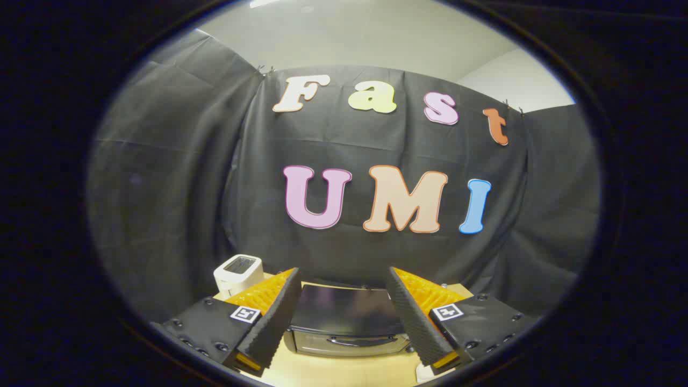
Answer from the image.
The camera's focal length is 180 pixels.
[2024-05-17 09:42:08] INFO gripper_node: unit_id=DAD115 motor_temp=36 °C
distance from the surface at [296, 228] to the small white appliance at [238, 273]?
Roughly 0.350 m
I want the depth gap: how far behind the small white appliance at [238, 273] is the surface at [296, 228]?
Roughly 0.281 m
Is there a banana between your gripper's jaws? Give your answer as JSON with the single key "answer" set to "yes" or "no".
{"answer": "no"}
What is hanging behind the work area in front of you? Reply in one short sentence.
Black cloth is hung up as a backdrop.
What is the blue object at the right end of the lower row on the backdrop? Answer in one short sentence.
It is a blue letter I.
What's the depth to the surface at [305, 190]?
Roughly 0.741 m
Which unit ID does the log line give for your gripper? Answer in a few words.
DAD115
